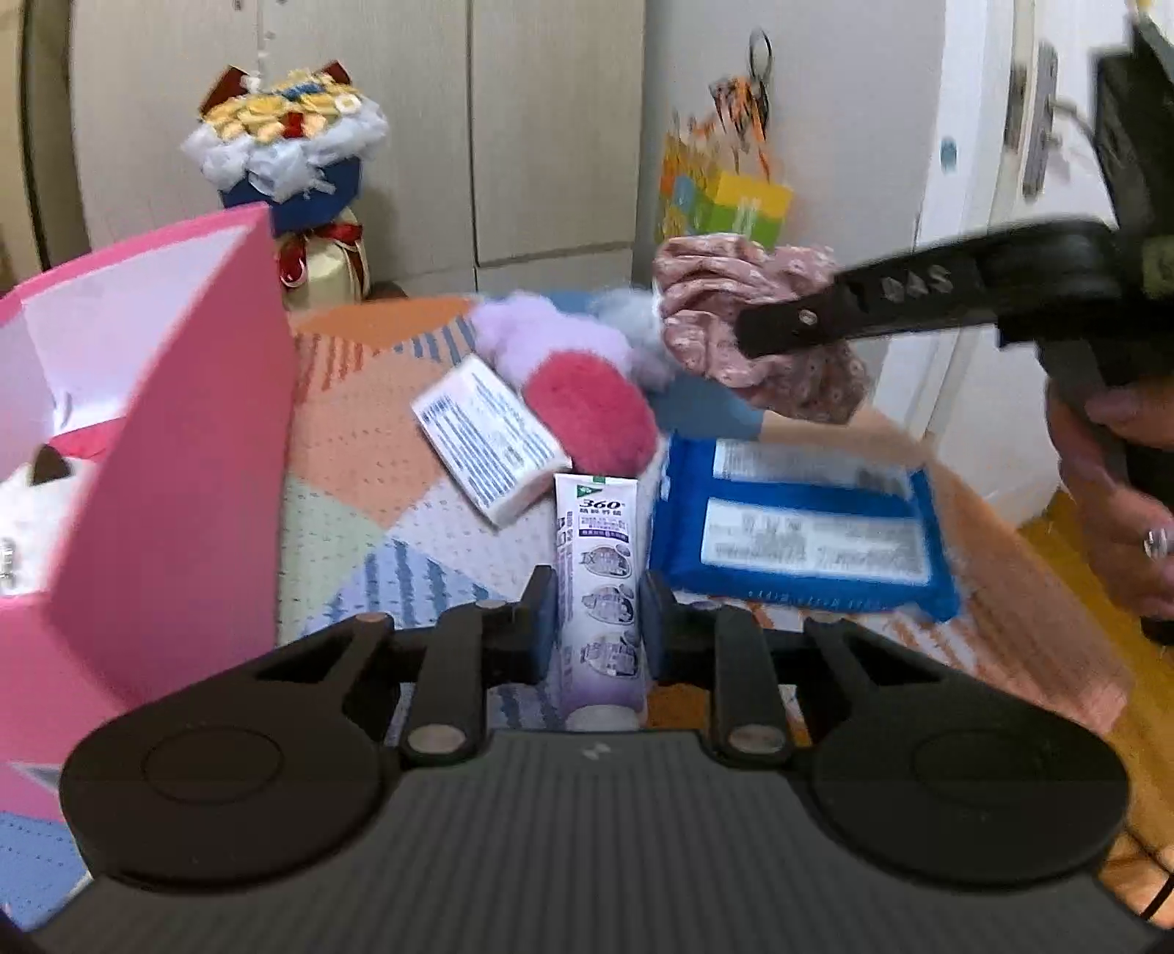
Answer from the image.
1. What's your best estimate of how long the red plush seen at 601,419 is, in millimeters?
63 millimeters
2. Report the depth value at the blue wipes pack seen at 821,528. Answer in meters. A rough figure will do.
0.20 meters
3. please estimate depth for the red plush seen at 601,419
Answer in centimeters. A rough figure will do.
22 centimeters
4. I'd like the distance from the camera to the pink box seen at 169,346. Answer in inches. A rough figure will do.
4 inches
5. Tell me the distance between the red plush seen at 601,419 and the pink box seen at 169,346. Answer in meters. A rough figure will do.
0.16 meters
